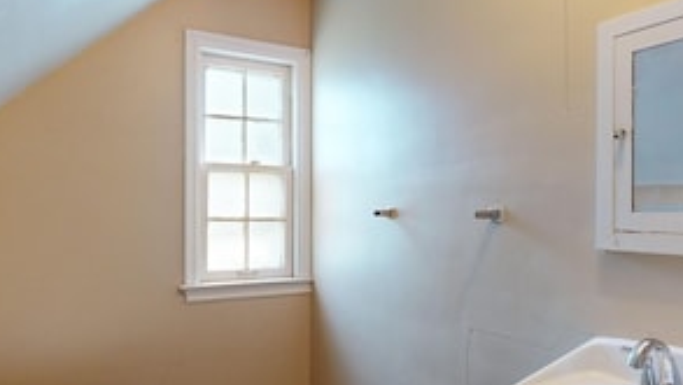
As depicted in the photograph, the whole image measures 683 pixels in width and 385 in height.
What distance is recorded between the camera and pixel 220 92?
296 cm

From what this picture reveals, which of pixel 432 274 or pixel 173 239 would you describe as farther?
pixel 173 239

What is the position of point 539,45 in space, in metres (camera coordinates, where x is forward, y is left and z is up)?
(1.67, -0.61, 0.45)

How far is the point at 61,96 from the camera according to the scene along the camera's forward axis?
255 cm

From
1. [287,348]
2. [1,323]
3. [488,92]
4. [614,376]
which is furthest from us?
[287,348]

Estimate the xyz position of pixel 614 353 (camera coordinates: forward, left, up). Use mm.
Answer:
(1390, -714, -422)

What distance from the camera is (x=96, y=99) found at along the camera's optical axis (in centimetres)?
261

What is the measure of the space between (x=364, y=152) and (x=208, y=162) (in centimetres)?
88

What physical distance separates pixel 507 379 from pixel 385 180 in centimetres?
99

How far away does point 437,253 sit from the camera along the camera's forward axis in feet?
6.91

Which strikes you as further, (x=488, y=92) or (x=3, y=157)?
(x=3, y=157)

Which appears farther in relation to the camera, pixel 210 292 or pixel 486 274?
pixel 210 292

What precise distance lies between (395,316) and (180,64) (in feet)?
5.31

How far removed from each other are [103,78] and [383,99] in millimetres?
1316

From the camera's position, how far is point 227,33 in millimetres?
2874

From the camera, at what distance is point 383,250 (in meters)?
2.43

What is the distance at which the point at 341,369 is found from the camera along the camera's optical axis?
2740 millimetres

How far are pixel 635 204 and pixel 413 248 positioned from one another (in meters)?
1.00

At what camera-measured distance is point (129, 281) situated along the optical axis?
2672 mm

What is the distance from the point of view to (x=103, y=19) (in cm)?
222

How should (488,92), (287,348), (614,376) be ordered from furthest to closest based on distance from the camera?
(287,348)
(488,92)
(614,376)

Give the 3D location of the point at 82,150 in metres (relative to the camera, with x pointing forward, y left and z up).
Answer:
(2.60, 1.19, 0.19)

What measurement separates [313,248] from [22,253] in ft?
4.54
